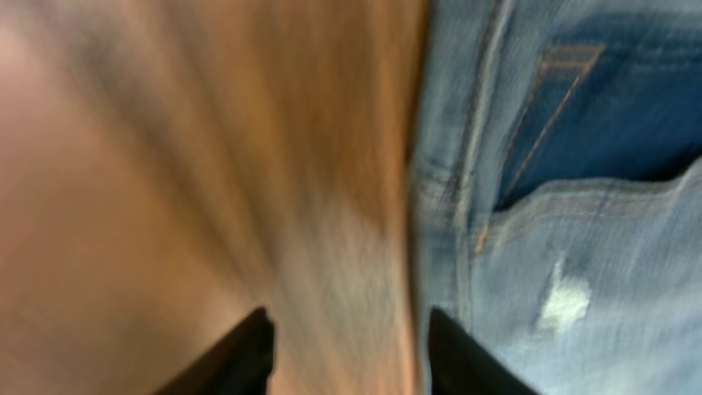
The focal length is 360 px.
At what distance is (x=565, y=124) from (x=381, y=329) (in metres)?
0.091

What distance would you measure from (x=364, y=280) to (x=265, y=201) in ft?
0.148

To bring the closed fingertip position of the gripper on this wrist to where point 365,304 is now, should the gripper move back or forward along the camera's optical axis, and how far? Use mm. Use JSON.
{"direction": "forward", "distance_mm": 28}

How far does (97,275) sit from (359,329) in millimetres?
83

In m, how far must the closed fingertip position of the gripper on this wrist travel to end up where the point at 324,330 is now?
0.034

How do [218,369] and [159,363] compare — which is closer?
[218,369]

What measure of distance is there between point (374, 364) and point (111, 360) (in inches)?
3.62

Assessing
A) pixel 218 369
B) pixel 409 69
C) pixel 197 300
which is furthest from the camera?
pixel 197 300

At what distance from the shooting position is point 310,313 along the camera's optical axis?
118 millimetres

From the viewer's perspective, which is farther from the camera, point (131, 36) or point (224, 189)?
point (224, 189)

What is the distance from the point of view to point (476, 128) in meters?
0.092

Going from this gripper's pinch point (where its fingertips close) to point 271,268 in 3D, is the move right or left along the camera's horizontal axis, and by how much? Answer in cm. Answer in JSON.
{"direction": "left", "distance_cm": 2.2}

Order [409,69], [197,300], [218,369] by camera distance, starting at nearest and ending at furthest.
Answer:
[218,369]
[409,69]
[197,300]

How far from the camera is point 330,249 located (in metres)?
0.106

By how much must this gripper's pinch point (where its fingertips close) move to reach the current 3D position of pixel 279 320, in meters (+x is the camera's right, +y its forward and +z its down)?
(-0.023, 0.020, 0.006)

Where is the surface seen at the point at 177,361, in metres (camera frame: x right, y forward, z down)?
(-0.056, 0.114, 0.053)

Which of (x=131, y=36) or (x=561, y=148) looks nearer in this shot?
(x=131, y=36)

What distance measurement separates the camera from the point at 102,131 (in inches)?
2.86

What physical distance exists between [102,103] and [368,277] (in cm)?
8.4

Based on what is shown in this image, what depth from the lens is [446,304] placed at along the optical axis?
129mm

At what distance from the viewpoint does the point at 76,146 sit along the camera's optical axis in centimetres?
7.3

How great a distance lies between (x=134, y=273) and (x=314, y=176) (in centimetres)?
5.4

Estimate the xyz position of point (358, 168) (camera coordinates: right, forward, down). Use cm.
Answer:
(0.2, 9.3, -0.8)

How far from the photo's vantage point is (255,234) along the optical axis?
9.6cm

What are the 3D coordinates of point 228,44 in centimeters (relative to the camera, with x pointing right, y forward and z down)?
(-2.5, 7.1, -3.1)

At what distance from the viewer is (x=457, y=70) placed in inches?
3.29

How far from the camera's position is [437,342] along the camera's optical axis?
0.269ft
